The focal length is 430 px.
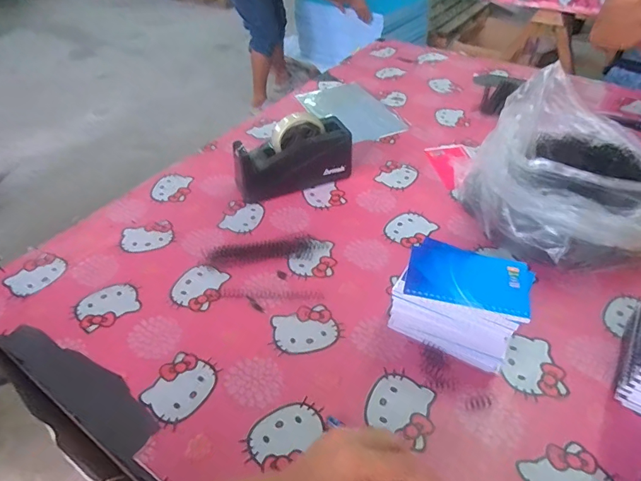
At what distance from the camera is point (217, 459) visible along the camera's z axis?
0.444 metres

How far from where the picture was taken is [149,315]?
0.581m

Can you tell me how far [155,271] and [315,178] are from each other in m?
0.313

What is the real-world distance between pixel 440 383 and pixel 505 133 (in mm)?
386

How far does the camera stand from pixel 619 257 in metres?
0.595

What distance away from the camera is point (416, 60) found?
47.86 inches

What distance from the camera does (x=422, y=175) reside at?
0.809m

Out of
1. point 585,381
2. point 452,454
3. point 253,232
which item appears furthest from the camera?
point 253,232

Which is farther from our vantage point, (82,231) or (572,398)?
(82,231)

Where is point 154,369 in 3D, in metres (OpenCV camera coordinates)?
(-0.199, 0.155, 0.521)

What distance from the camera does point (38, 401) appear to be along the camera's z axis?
20.71 inches

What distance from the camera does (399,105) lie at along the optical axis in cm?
104.3

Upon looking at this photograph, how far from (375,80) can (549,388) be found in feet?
2.902

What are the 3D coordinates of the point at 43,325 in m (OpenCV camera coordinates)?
(-0.368, 0.113, 0.576)

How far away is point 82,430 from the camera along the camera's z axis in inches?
18.59

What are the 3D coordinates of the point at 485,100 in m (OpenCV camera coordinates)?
(0.385, -0.327, 1.014)

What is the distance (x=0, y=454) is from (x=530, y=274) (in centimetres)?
155.1

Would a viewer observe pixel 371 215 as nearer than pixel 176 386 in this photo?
No

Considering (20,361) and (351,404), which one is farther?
(20,361)

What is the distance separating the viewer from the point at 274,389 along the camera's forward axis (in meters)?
0.502

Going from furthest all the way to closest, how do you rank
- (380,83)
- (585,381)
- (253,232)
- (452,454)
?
(380,83) > (253,232) > (585,381) > (452,454)

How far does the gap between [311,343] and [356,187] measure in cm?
33.9

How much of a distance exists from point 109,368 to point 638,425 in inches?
23.45
